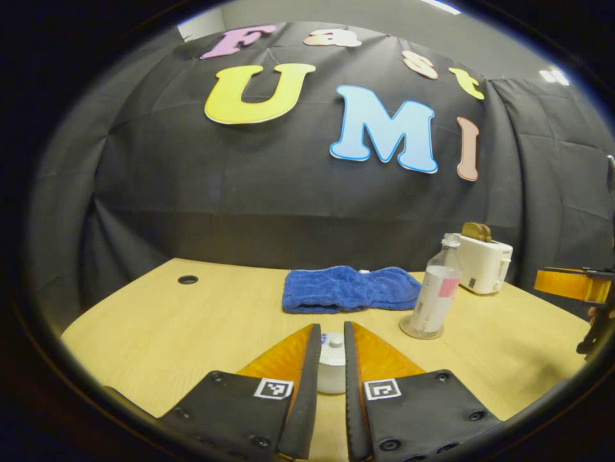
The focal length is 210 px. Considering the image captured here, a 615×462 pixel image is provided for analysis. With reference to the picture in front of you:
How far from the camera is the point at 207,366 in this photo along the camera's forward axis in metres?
0.208

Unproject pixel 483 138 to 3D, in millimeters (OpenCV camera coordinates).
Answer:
(776, -495, 580)

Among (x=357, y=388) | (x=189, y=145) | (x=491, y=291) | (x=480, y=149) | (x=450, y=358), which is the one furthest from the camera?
(x=480, y=149)

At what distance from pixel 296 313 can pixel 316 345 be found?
316mm

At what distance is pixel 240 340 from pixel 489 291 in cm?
66.3

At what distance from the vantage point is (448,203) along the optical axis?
62.1 cm

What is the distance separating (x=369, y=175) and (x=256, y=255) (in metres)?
0.446

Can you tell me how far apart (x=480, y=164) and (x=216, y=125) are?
1027 mm

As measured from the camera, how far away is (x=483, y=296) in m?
0.411

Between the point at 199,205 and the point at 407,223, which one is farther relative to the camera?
the point at 407,223

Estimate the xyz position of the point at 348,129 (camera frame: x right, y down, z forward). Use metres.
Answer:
(0.117, -0.363, 0.562)

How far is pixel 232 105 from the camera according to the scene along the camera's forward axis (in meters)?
0.502

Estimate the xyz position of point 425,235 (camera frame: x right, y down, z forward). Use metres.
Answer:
(0.414, 0.017, 0.637)

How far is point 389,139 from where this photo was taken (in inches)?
22.46

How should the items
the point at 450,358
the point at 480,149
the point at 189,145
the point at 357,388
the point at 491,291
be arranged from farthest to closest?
the point at 480,149 > the point at 189,145 > the point at 491,291 > the point at 450,358 > the point at 357,388

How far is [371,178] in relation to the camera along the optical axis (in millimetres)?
593

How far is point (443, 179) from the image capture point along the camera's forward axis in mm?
604

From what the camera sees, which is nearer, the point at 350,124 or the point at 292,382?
the point at 292,382

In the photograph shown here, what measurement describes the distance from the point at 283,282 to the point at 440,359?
0.441m

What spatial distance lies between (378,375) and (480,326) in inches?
16.85

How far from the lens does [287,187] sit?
583mm

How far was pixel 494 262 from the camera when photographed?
1.277ft

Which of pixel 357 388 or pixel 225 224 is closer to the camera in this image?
pixel 357 388
